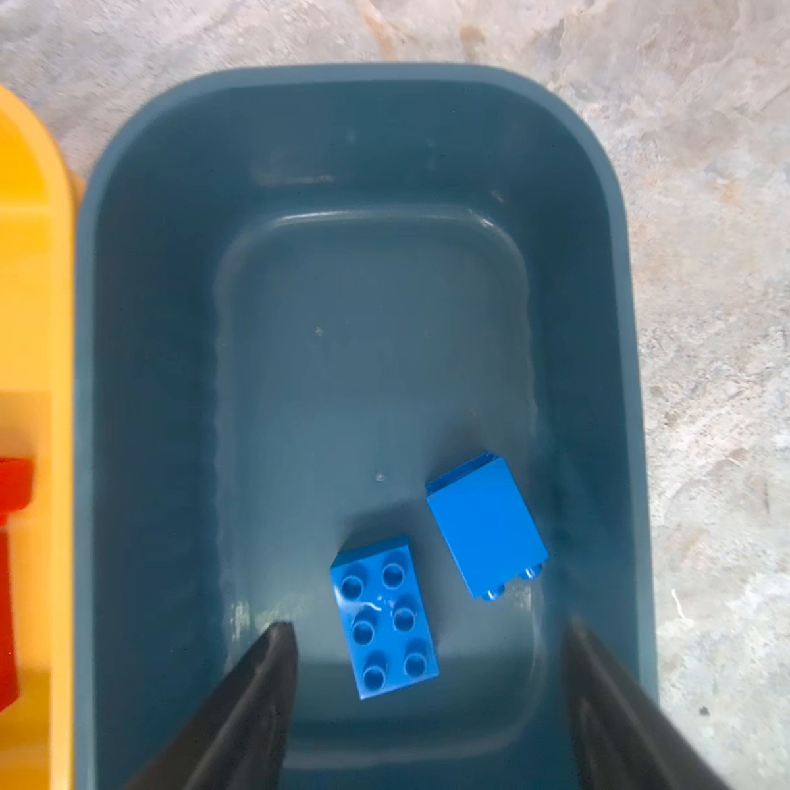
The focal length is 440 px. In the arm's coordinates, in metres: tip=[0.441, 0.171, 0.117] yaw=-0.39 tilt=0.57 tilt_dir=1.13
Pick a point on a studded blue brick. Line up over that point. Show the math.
Studded blue brick: at (384, 618)
Where the gripper would land: (419, 542)
Gap right in the image ≈ -0.013 m
Gap up in the image ≈ -0.023 m
Image right, in the arm's axes = (cos(yaw), sin(yaw)) = (cos(-0.39), sin(-0.39)) = (0.925, -0.380)
Image up, in the arm's axes = (-sin(yaw), cos(yaw)) = (0.380, 0.925)
Move = gap right × image right + gap up × image up = -0.013 × (0.925, -0.380) + (-0.023) × (0.380, 0.925) = (-0.021, -0.016) m
Goal = tip + move = (0.441, 0.171) + (-0.021, -0.016) = (0.420, 0.155) m
Length of the move = √((-0.021)² + (-0.016)²) = 0.026 m
Lined up before moving (within 0.02 m)? 0.026 ≥ 0.02, so no
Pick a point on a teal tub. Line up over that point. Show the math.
Teal tub: at (349, 137)
Where the gripper would land: (419, 542)
Gap right in the image ≈ -0.025 m
Gap up in the image ≈ 0.139 m
Image right, in the arm's axes = (cos(yaw), sin(yaw)) = (cos(-0.39), sin(-0.39)) = (0.925, -0.380)
Image up, in the arm's axes = (-sin(yaw), cos(yaw)) = (0.380, 0.925)
Move = gap right × image right + gap up × image up = -0.025 × (0.925, -0.380) + 0.139 × (0.380, 0.925) = (0.030, 0.138) m
Goal = tip + move = (0.441, 0.171) + (0.030, 0.138) = (0.471, 0.309) m
Length of the move = √(0.030² + 0.138²) = 0.141 m
Lined up before moving (within 0.02 m)? 0.141 ≥ 0.02, so no
